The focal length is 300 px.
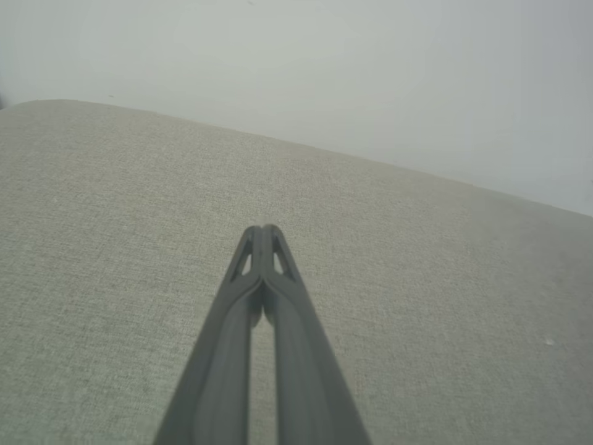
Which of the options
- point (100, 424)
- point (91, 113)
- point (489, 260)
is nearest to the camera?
point (100, 424)

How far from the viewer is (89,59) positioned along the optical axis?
1.891 ft

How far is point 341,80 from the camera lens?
0.60m

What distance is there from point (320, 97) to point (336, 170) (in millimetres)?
274

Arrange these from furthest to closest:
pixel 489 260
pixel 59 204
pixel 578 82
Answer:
pixel 578 82
pixel 489 260
pixel 59 204

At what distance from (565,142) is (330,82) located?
535 millimetres

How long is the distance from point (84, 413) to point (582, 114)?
913 mm

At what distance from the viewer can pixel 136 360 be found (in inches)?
6.71

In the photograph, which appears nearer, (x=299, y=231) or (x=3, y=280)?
(x=3, y=280)

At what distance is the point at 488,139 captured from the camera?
66.8 cm

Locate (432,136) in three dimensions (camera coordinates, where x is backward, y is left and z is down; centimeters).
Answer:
(-66.5, -29.6, -18.8)

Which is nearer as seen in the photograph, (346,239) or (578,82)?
(346,239)

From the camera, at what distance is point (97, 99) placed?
2.058 ft

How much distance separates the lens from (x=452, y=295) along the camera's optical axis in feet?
0.90

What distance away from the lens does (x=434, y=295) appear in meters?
0.27

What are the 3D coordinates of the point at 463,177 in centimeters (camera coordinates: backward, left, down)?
(-72.3, -39.1, -10.6)

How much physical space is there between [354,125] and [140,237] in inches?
21.10

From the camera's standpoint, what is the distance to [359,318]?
0.762ft

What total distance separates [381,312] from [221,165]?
9.17 inches

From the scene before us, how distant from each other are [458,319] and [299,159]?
0.881 feet

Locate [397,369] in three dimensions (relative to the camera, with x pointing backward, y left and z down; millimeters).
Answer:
(-211, -69, 100)

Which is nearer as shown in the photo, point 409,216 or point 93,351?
point 93,351

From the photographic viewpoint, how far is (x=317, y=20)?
0.54 meters
